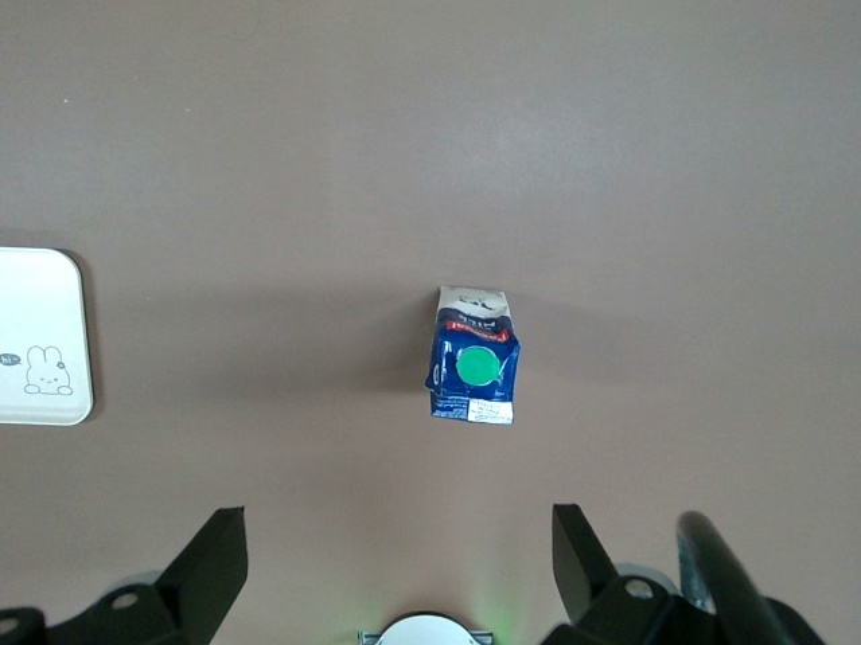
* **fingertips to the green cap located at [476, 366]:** 268mm.
